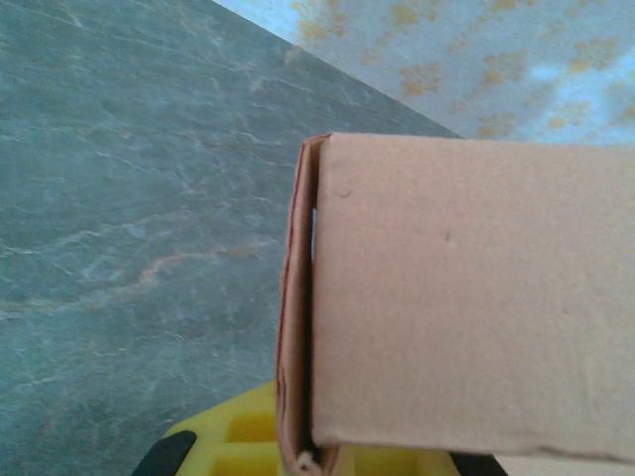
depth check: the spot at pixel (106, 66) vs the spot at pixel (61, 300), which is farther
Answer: The spot at pixel (106, 66) is farther.
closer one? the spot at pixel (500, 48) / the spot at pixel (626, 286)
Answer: The spot at pixel (626, 286), by the look of it.
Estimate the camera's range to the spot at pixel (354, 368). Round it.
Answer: The spot at pixel (354, 368) sits about 0.04 metres away.
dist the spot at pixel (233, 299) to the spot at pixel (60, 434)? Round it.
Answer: Approximately 0.11 metres.
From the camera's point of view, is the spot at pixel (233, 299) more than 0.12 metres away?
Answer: yep
